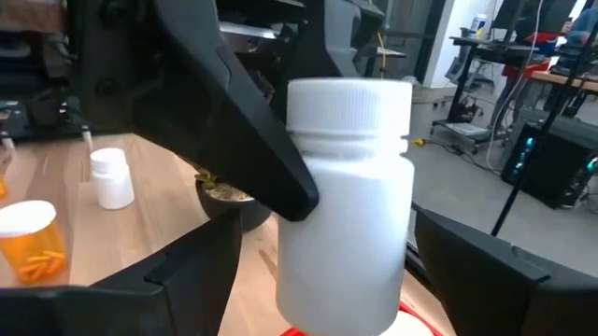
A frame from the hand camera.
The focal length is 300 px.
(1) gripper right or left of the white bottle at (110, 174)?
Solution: right
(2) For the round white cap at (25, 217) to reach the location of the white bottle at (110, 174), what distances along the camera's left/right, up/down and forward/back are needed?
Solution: right: 1.1cm; up: 3.6cm; forward: 10.0cm
